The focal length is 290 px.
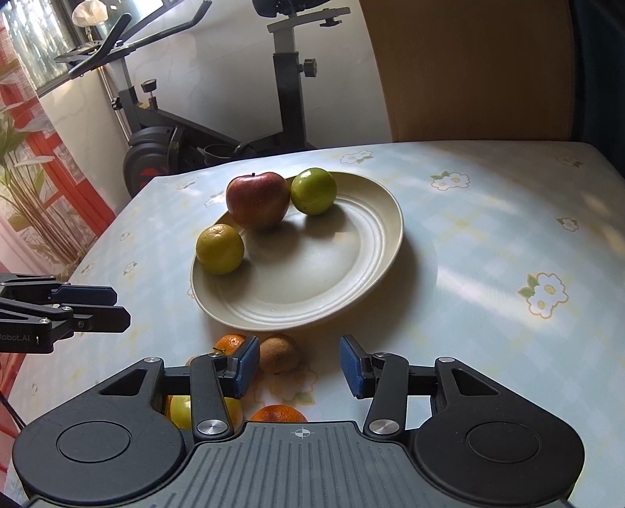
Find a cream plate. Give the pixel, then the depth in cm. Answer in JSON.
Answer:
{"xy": [332, 274], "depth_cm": 24.0}

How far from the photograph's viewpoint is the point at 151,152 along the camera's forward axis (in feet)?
2.908

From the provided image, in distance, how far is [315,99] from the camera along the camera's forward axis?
91.0 centimetres

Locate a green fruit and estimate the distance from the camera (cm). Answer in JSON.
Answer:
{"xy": [313, 190], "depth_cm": 26.7}

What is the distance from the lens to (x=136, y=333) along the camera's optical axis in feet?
0.904

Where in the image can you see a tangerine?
[231, 344]

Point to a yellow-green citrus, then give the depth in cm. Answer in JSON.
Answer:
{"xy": [220, 248], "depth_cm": 25.1}

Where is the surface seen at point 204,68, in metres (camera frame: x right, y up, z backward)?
(-0.365, 0.803, -0.886)

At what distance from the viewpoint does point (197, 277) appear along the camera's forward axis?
26.1cm

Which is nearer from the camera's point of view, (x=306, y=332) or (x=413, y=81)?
(x=306, y=332)

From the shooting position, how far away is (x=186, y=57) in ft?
2.796

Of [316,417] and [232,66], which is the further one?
[232,66]

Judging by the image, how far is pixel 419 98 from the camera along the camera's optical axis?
1.083 ft

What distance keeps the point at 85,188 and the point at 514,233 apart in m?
1.013

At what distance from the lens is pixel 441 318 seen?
7.33 inches

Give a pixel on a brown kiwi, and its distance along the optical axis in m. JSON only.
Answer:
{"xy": [279, 354], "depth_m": 0.185}

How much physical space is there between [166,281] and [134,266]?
0.317ft

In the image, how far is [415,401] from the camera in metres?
0.152

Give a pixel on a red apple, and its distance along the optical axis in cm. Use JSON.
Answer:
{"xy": [257, 199], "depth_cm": 26.7}

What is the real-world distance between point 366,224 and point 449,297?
10.3cm

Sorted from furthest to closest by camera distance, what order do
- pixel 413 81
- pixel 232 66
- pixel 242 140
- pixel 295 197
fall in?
pixel 242 140
pixel 232 66
pixel 413 81
pixel 295 197

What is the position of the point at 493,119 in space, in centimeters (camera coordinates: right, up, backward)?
(28.2, 22.6, -30.9)

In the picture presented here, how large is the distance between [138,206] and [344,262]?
0.473 metres
